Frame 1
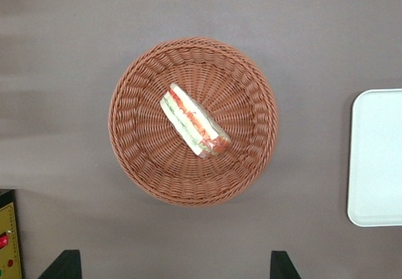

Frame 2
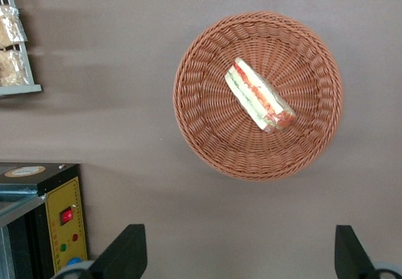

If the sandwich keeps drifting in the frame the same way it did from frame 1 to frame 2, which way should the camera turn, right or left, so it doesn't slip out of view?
right
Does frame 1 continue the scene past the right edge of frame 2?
yes
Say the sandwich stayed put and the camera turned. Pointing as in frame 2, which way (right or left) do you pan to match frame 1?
right
